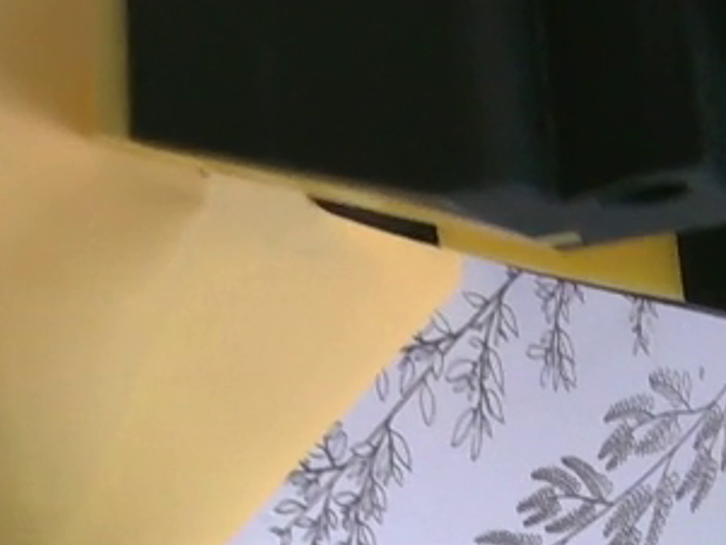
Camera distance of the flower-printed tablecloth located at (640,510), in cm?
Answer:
That's 20.1 centimeters.
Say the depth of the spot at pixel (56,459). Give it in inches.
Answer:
Looks like 4.6 inches.
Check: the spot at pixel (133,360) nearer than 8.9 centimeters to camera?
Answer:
no
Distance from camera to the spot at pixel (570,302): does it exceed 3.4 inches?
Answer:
yes
